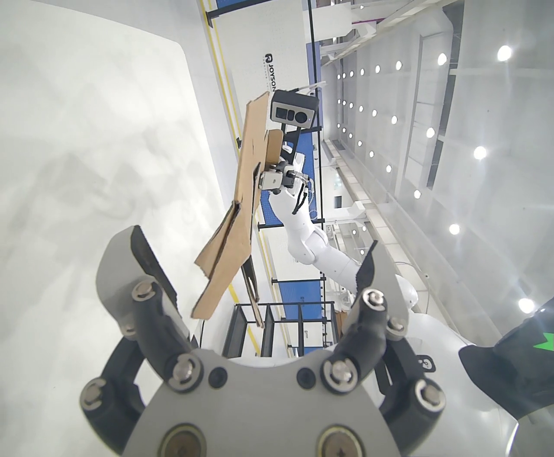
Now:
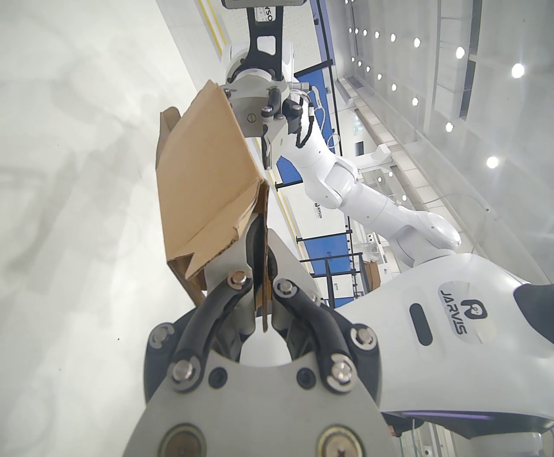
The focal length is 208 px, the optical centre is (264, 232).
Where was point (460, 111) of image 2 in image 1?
[427, 182]
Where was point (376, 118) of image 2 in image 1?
[354, 178]
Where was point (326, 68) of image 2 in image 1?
[315, 132]
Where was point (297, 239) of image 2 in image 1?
[272, 281]
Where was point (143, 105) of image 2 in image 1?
[164, 153]
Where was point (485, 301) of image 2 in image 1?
[434, 357]
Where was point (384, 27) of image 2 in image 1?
[367, 103]
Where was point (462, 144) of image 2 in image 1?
[428, 210]
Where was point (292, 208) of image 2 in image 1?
[271, 249]
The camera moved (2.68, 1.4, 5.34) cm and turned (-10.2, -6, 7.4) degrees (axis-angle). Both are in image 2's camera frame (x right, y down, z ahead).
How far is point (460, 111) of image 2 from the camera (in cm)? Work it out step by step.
In image 1: (427, 182)
Lens distortion: too large to triangulate
Estimated depth: about 361.7 cm
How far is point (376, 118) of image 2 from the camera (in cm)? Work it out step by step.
In image 1: (354, 178)
Lens distortion: small
Without the rotation = (354, 178) rotated by (10.2, 6, -7.4) degrees = (378, 117)
Parallax in x = 378 - 376 = 2 px, too small to triangulate
Estimated depth: about 588.4 cm
